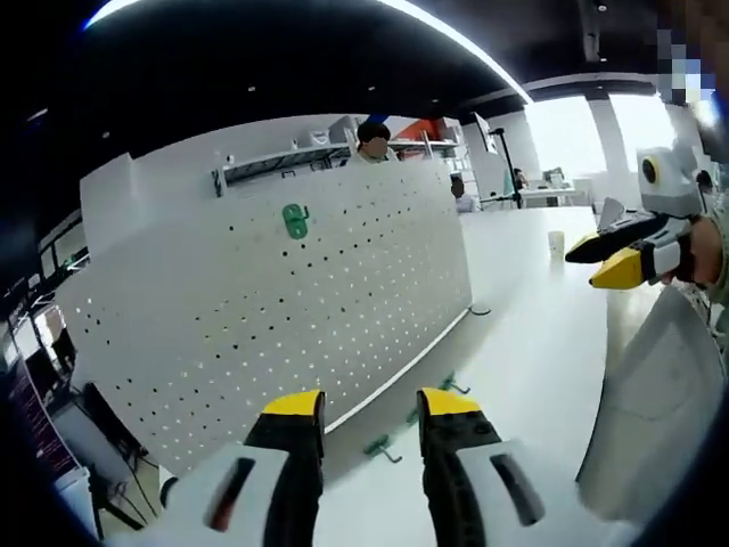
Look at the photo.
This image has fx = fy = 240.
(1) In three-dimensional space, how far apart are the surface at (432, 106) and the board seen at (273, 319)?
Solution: 484.6 cm or so.
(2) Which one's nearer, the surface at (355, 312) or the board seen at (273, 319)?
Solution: the board seen at (273, 319)
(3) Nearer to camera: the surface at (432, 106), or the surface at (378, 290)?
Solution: The surface at (378, 290) is in front.
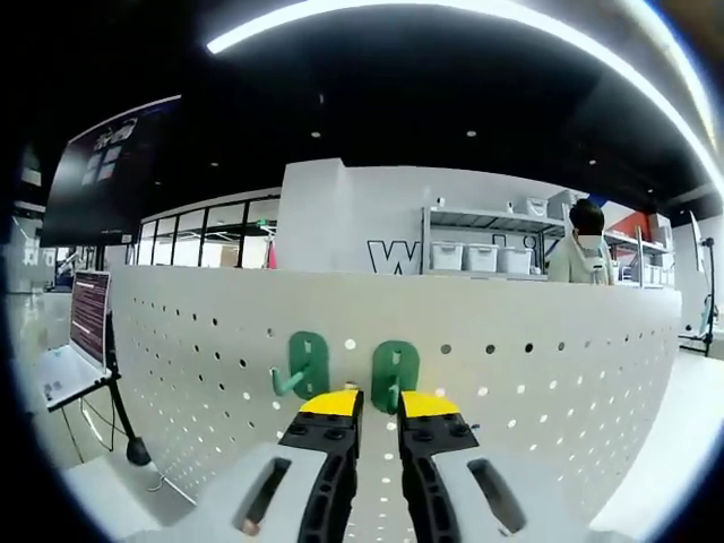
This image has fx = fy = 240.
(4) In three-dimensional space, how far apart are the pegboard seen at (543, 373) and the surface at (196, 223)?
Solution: 520.4 cm or so.
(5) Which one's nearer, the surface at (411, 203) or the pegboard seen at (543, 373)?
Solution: the pegboard seen at (543, 373)
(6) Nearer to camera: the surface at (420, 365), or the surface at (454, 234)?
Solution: The surface at (420, 365) is in front.
